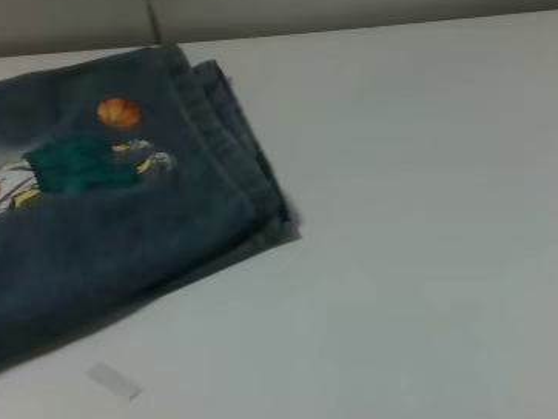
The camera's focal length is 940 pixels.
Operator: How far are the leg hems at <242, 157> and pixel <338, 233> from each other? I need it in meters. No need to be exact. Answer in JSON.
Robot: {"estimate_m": 0.08}
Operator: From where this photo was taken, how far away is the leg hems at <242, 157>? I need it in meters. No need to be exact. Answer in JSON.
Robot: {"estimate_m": 0.58}
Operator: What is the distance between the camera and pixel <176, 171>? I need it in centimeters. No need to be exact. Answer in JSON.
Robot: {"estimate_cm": 58}
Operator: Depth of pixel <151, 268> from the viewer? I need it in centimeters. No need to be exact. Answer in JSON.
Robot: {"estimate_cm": 52}
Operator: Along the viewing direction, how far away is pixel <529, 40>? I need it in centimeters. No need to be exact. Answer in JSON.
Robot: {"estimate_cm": 66}
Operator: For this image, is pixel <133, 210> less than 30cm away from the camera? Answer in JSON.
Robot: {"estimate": false}
